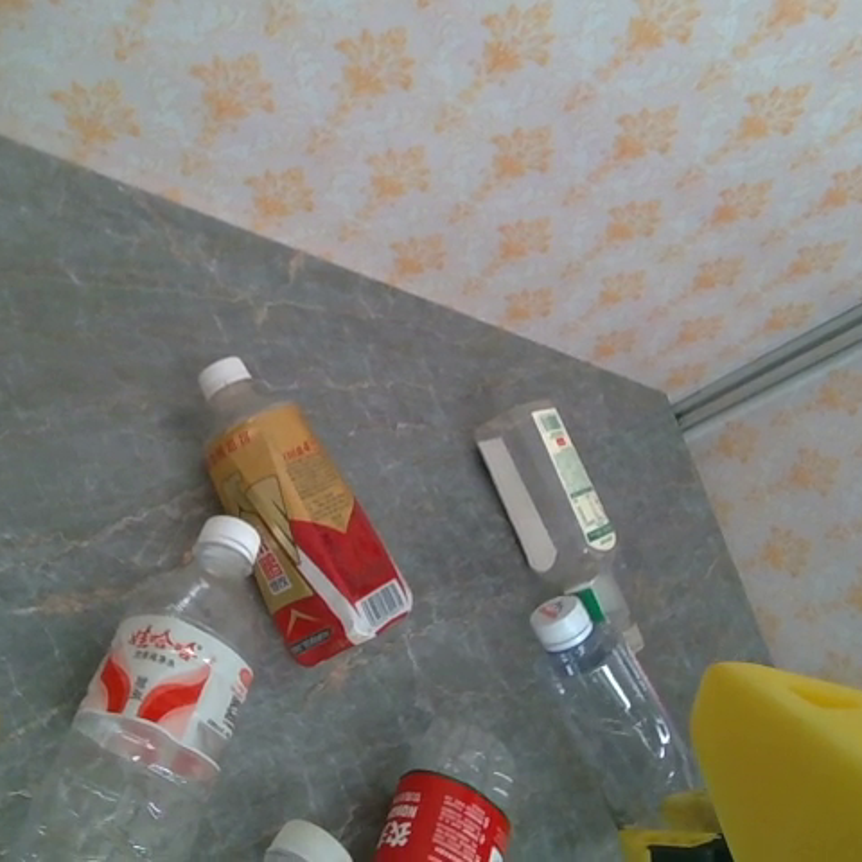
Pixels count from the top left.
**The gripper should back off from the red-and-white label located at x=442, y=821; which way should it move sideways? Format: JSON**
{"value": "left"}

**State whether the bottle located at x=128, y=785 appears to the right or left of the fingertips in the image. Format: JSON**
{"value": "left"}

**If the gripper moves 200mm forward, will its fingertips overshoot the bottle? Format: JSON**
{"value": true}

